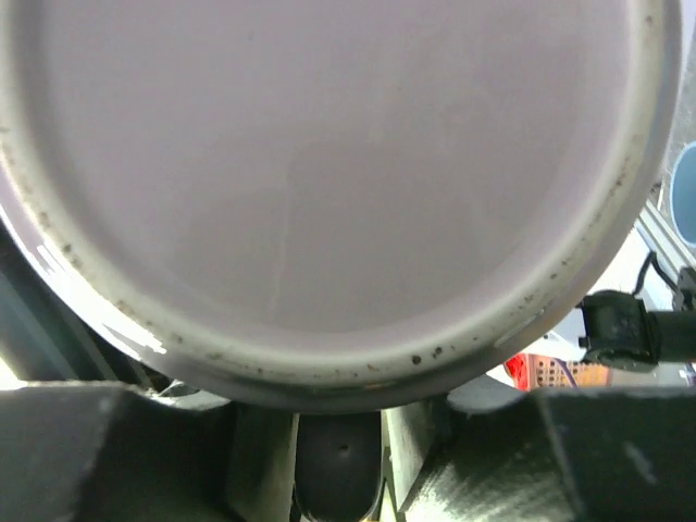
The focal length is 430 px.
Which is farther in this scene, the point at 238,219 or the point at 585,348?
the point at 585,348

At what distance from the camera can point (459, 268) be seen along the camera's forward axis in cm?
5.7

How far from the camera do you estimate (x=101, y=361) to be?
6.897 ft

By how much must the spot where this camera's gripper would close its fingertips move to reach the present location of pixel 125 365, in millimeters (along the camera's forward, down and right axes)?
(2075, 530, -1171)

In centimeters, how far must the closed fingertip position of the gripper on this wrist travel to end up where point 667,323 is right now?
50.0

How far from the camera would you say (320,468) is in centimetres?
9.0

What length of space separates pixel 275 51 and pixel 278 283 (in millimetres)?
29

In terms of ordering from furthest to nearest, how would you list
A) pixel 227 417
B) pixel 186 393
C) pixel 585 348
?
pixel 585 348 → pixel 186 393 → pixel 227 417

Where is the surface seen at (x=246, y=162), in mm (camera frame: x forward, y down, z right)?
(54, -13, -13)

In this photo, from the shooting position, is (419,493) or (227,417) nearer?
(227,417)

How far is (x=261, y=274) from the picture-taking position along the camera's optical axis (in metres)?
0.056

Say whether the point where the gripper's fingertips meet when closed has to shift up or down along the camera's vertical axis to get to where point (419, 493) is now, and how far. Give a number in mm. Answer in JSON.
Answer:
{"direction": "down", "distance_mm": 23}

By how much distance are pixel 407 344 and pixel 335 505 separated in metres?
0.057

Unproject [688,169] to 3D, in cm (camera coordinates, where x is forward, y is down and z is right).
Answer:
(33.6, -7.5, 27.3)

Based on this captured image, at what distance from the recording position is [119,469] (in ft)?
0.099

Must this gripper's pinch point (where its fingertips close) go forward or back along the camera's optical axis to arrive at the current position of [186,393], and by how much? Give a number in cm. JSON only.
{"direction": "back", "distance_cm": 7.9}

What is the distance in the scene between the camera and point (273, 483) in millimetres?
72

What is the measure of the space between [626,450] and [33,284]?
2.260 m

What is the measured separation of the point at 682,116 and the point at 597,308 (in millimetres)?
287

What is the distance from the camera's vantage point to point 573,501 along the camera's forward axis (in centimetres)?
2.9

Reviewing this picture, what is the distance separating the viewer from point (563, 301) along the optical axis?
0.061 metres

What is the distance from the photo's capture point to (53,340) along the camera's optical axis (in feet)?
6.209

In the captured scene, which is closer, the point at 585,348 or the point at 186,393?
the point at 186,393

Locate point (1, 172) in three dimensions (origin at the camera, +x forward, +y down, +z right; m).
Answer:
(0.054, -0.012, -0.044)

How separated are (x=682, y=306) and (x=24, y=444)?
2.263 ft

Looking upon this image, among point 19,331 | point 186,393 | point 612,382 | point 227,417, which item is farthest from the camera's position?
point 19,331

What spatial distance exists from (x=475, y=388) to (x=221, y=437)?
44mm
